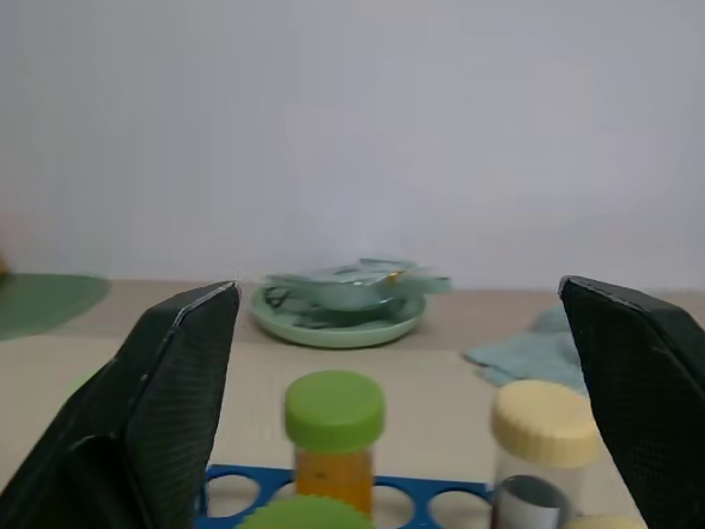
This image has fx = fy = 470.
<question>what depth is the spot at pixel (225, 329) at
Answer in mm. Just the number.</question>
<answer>90</answer>
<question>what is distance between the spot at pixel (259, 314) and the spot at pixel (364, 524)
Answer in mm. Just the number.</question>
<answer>416</answer>
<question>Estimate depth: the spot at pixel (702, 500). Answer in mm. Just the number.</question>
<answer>62</answer>
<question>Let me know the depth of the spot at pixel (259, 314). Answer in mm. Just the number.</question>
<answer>501</answer>
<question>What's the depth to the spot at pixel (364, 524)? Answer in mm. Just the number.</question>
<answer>97</answer>
